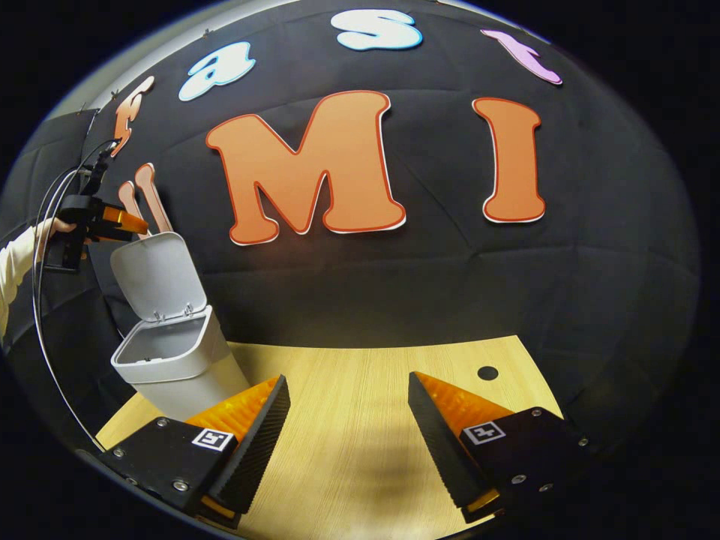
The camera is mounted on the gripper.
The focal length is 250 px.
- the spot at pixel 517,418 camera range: 6.9 cm
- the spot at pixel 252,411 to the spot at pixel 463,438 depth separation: 2.8 cm
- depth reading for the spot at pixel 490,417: 8.2 cm
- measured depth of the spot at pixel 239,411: 9.3 cm
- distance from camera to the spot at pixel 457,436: 7.2 cm
